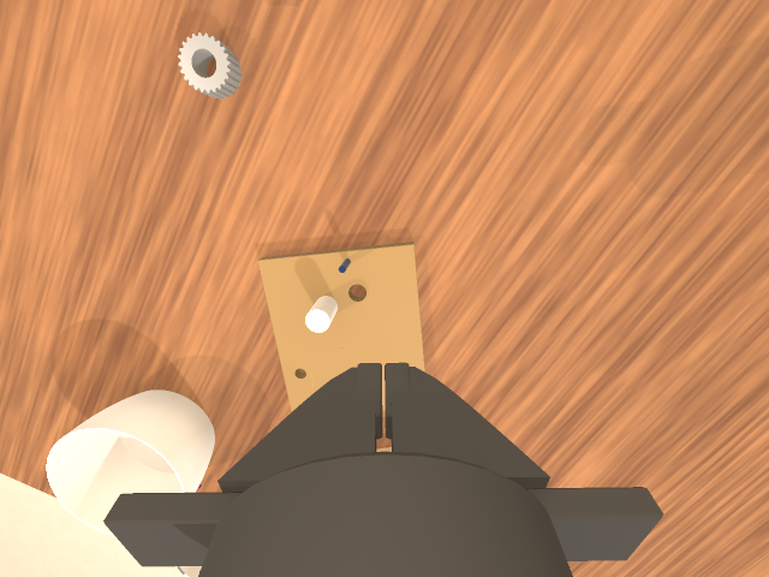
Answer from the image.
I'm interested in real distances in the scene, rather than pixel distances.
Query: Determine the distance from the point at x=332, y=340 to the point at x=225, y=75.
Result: 0.19 metres
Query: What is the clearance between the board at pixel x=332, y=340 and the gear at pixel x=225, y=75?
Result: 0.11 metres
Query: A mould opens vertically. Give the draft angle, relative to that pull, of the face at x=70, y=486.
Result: 2 deg
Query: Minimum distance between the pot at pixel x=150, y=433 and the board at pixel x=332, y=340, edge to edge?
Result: 0.07 metres
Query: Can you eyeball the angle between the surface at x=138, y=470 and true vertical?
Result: 16 deg
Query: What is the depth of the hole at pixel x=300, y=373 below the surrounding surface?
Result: 0.01 metres
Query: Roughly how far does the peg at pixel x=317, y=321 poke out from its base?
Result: 0.03 metres
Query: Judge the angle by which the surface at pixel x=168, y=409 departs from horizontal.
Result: 80 deg
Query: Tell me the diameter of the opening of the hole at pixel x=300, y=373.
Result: 0.01 metres
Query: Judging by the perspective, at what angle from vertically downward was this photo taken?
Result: 17 deg
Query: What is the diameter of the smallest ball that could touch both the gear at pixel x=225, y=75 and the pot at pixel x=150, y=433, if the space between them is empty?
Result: 0.23 metres
